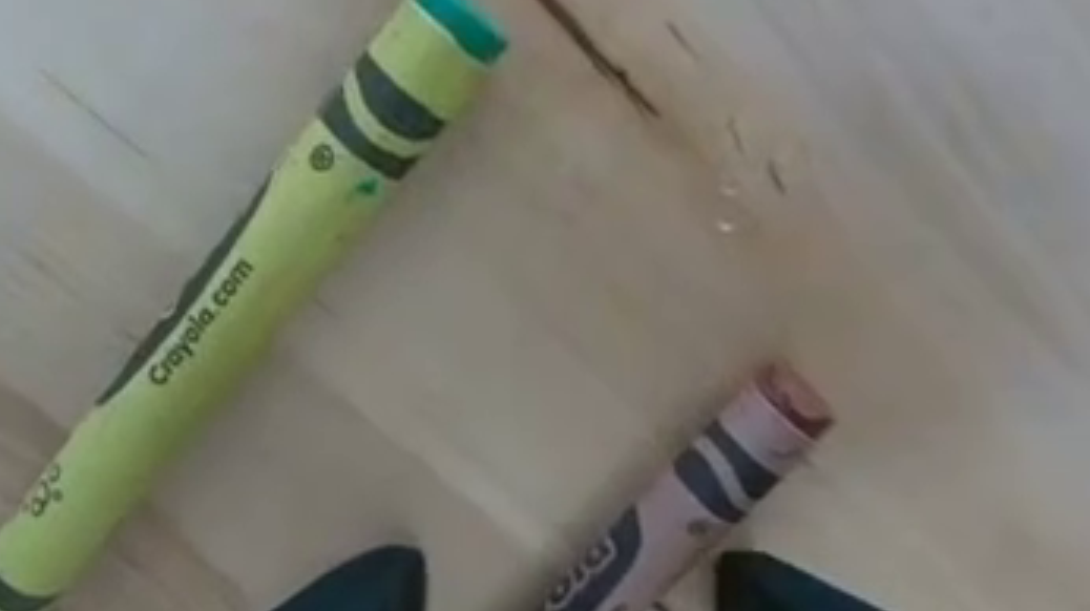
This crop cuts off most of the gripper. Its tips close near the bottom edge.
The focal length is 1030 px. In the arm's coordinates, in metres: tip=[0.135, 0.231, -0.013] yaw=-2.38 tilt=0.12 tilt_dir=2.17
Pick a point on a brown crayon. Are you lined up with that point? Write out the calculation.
Brown crayon: pixel (584, 609)
Spot straight below the gripper: (580, 603)
Offset right in the image ~ 0.001 m
Offset up in the image ~ -0.001 m
Image right, in the arm's axes = (cos(yaw), sin(yaw)) = (cos(-2.38), sin(-2.38)) = (-0.724, -0.690)
Image up, in the arm's axes = (-sin(yaw), cos(yaw)) = (0.690, -0.724)
Move = offset right * image right + offset up * image up = 0.001 * (-0.724, -0.690) + (-0.001) * (0.690, -0.724) = (-0.001, 0.000) m
Goal = tip + move = (0.135, 0.231) + (-0.001, 0.000) = (0.134, 0.231) m
Length of the move = sqrt((-0.001)**2 + 0.000**2) = 0.001 m
Lined up (within 0.02 m)? 0.001 < 0.02, so yes
